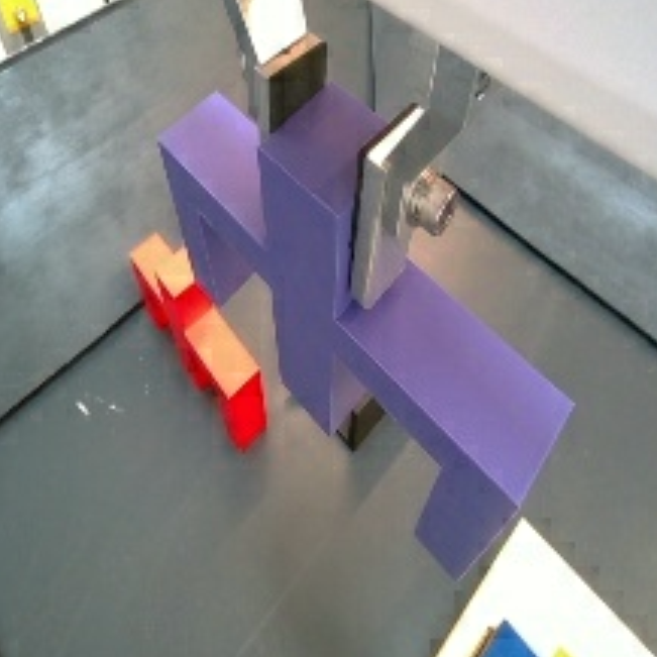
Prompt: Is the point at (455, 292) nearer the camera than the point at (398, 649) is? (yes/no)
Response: No.

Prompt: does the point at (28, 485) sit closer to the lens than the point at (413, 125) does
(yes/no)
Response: No.

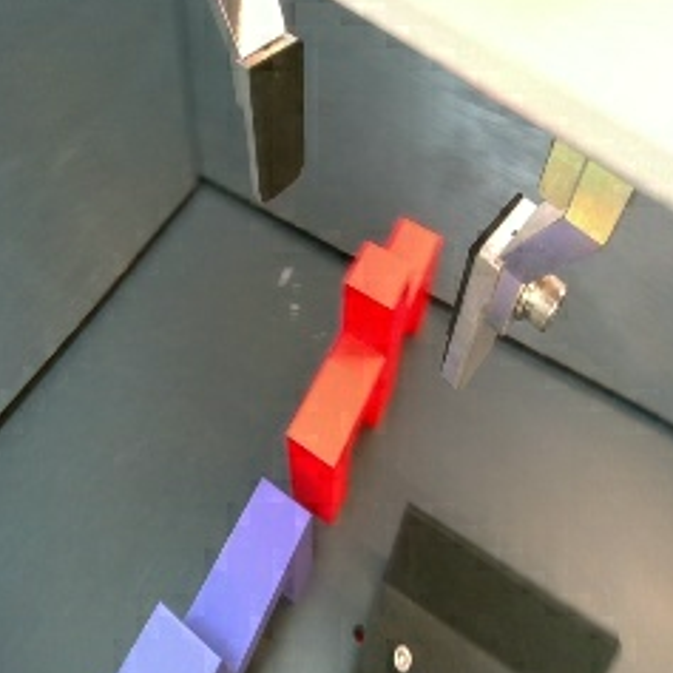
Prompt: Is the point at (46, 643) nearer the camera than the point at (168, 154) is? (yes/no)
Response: Yes.

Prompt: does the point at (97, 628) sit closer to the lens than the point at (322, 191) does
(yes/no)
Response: Yes.

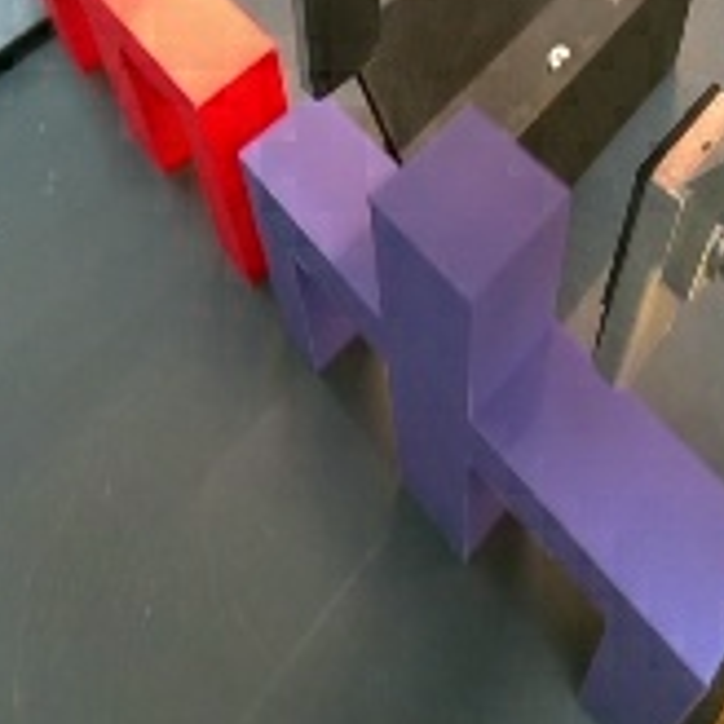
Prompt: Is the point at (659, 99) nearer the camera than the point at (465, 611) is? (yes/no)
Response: No.

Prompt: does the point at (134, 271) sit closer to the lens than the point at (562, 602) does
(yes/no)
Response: No.

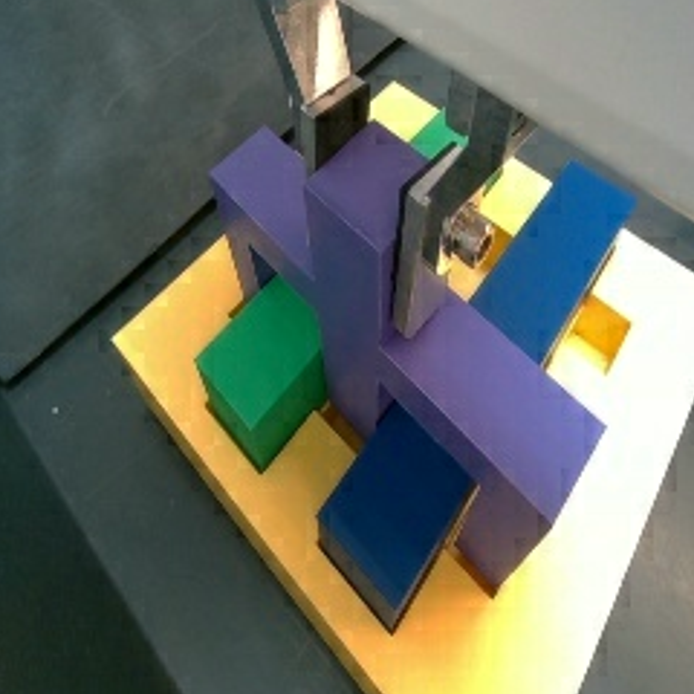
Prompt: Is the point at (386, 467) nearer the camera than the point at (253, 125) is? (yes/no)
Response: Yes.

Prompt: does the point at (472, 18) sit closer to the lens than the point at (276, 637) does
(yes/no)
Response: Yes.

